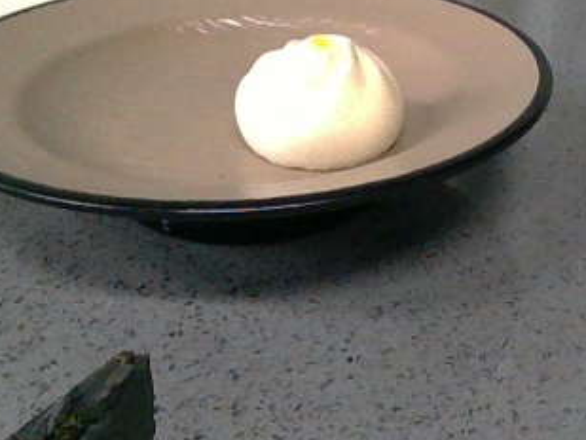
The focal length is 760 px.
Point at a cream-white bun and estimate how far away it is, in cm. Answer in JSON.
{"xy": [319, 101], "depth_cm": 24.6}
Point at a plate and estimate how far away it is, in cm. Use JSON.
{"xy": [88, 101], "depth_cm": 29.5}
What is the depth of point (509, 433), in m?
0.19
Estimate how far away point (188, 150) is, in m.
0.28
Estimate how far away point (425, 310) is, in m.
0.23
